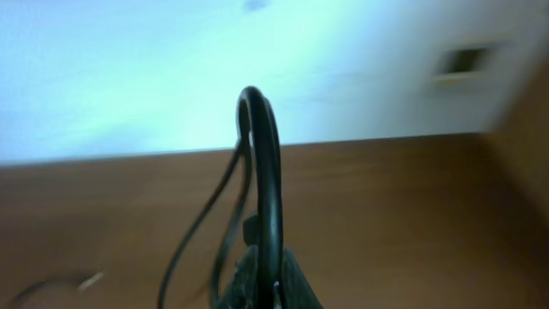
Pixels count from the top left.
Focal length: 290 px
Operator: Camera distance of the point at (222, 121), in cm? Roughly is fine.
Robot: 65
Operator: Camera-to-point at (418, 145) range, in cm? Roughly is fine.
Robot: 72
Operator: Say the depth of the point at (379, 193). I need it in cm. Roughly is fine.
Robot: 62
